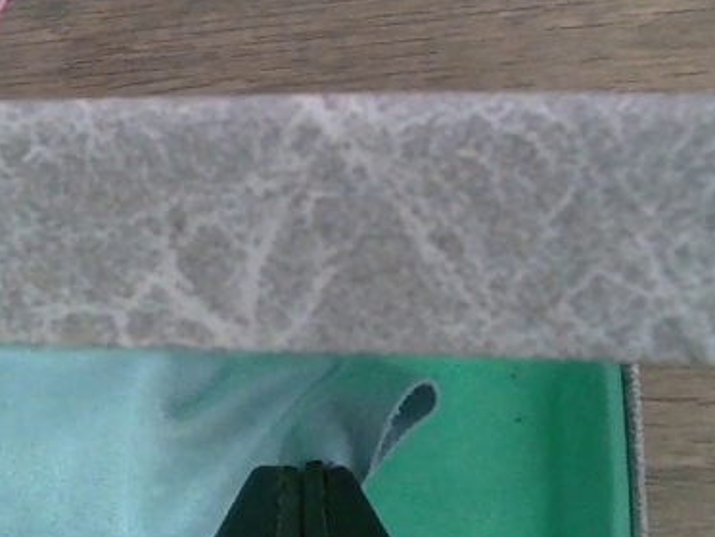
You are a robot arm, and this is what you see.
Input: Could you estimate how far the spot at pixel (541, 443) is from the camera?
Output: 12.5 cm
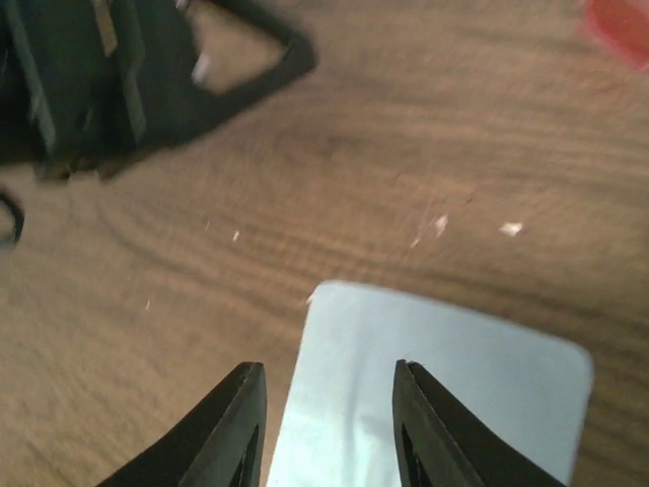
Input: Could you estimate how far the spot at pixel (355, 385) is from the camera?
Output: 20.3 cm
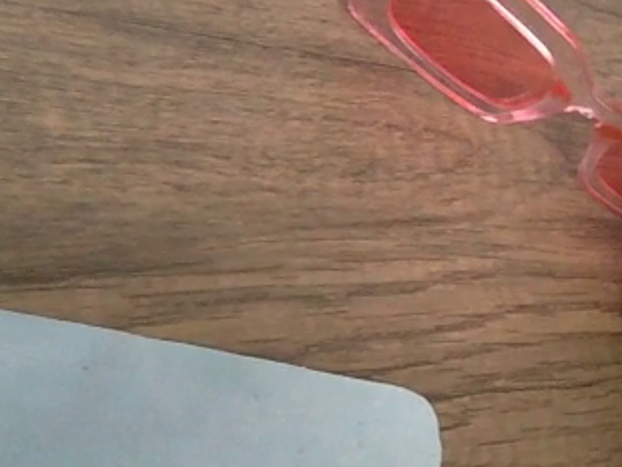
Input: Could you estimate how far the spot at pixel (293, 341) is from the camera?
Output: 18.8 cm
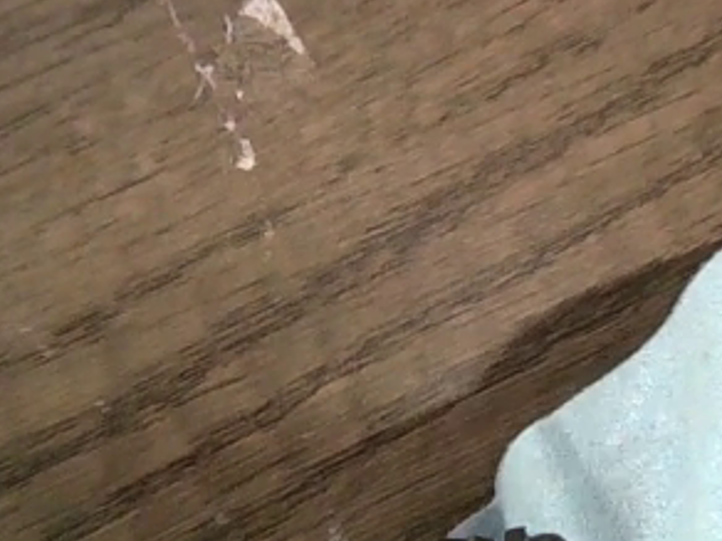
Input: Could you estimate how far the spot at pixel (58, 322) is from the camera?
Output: 11.3 cm
